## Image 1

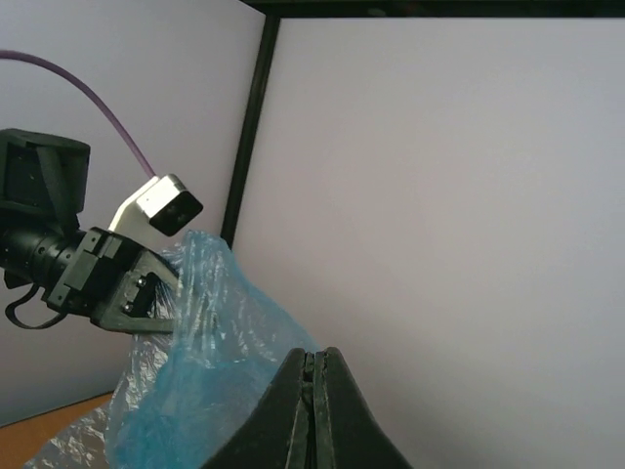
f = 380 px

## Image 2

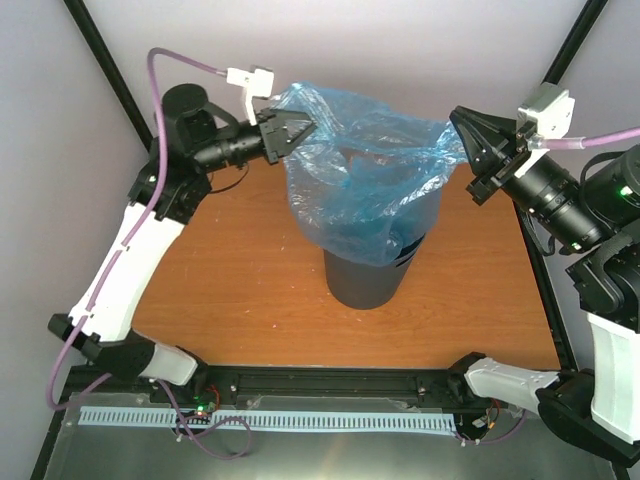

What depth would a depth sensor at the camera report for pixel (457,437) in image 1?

around 65.5 centimeters

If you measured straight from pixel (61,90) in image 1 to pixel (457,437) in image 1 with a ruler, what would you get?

around 92.5 centimeters

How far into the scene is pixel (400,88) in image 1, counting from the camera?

around 71.5 centimeters

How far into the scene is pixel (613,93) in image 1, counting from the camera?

around 51.1 centimeters

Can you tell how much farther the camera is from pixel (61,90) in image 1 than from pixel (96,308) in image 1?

around 39.0 centimeters

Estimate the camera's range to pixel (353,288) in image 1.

around 79.0 centimeters

